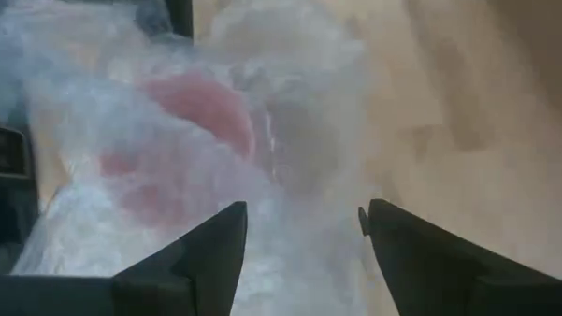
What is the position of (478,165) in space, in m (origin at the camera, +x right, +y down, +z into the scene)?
(0.159, 0.006, 0.244)

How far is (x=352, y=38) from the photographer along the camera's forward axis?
0.893 feet

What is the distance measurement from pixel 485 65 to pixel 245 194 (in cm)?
23.1

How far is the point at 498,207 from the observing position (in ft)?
0.779

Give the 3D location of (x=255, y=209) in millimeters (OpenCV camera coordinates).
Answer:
(-21, 42, 247)

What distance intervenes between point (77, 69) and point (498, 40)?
37.8cm

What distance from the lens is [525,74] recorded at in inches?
10.04

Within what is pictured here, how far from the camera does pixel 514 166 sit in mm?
242

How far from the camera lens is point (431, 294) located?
0.071m

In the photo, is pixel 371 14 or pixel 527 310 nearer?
pixel 527 310

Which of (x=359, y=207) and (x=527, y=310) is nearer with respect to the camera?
(x=527, y=310)

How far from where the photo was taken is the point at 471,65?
0.852 ft

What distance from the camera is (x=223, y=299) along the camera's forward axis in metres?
0.076

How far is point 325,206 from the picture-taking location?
246 mm

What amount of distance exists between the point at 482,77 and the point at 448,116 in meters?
0.046

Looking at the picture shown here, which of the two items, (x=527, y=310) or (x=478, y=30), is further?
(x=478, y=30)

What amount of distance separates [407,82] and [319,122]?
8.3 cm

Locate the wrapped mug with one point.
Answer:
(189,129)
